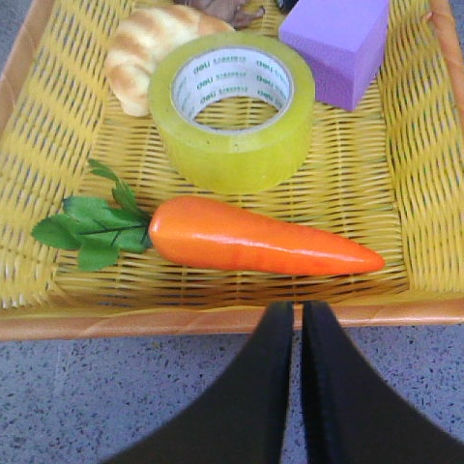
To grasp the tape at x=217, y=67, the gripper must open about 10.4 centimeters.
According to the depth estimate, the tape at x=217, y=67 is 34.9 centimeters from the camera.
